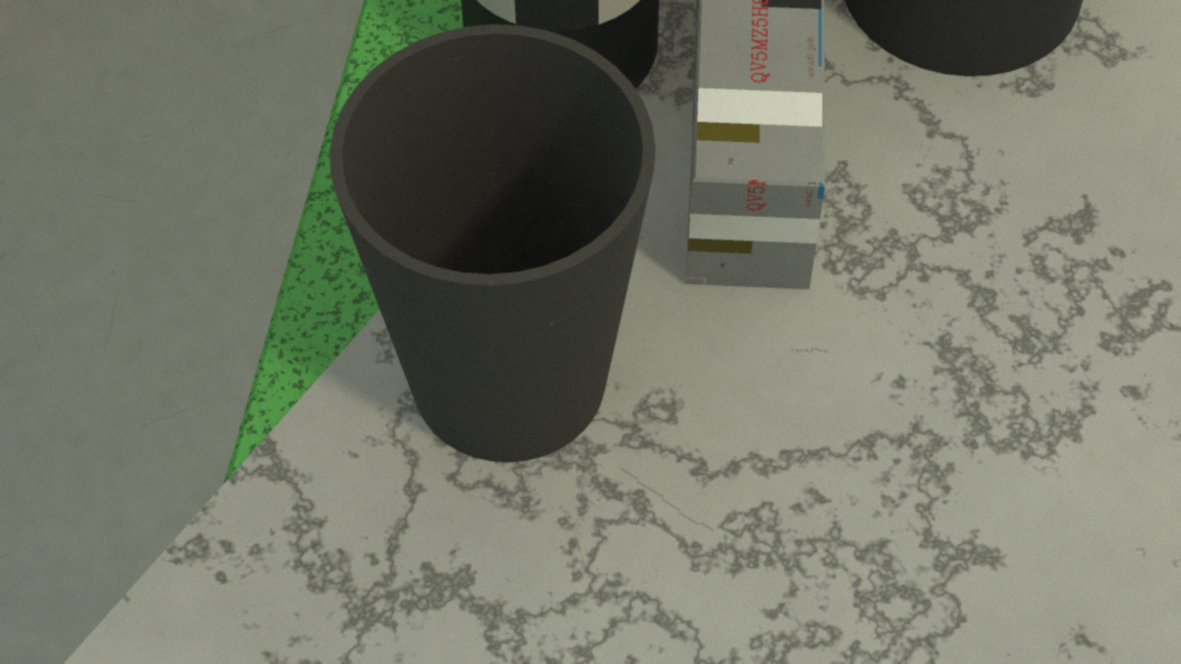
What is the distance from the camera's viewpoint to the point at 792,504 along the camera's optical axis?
0.566m

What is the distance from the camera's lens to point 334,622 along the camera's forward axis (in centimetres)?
54.8

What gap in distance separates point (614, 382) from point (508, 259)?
4.5 centimetres

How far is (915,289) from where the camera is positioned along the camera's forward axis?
603 millimetres

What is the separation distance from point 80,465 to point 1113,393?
0.859m

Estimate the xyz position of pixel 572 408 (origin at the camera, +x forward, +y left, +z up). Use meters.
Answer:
(0.556, 0.005, -0.020)

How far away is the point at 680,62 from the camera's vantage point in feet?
2.126

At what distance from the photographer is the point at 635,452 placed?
575mm

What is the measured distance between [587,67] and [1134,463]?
18.8 cm

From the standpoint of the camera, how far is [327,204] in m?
0.621

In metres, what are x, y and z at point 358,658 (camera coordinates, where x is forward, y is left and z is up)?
(0.543, 0.060, -0.084)

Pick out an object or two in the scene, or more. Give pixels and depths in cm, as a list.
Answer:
- cup [497,198]: 56.5 cm

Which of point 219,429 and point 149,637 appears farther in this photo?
point 219,429

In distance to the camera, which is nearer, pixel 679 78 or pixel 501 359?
pixel 501 359

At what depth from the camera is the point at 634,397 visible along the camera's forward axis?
1.916 feet

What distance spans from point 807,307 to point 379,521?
13.6 centimetres

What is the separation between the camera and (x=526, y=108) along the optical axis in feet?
1.763

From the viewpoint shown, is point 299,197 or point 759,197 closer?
point 759,197
